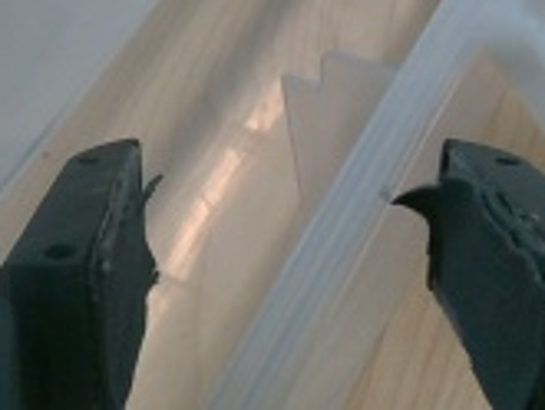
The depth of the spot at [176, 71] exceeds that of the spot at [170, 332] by 4cm.
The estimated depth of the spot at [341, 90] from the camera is 22cm.
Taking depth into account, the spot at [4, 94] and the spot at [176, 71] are 6cm apart.
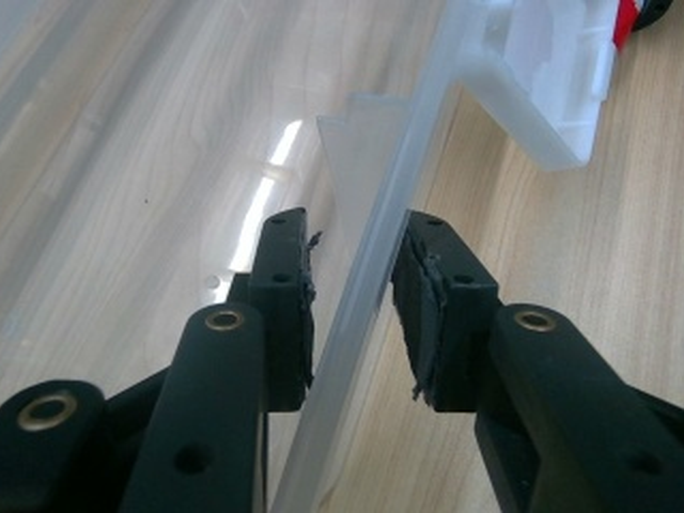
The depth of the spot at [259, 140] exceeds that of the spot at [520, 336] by 13cm.
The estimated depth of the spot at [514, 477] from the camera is 7cm.
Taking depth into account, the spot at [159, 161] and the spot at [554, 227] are 17cm apart.
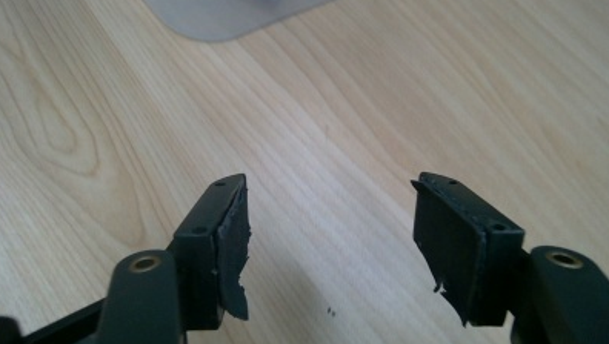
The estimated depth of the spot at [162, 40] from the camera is 17cm.
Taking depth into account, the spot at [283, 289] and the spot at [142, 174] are 8cm apart.
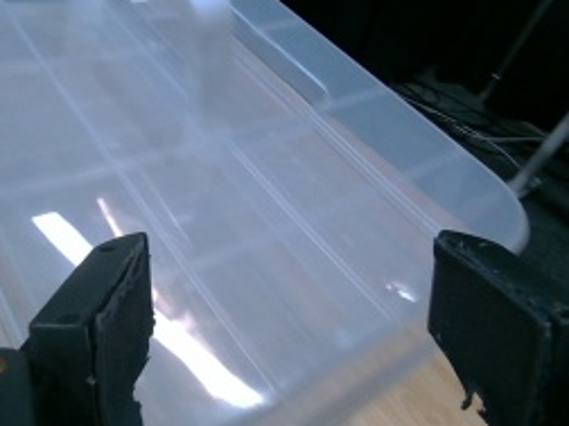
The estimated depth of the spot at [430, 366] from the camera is 35cm.
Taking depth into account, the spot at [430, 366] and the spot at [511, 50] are 190cm apart.
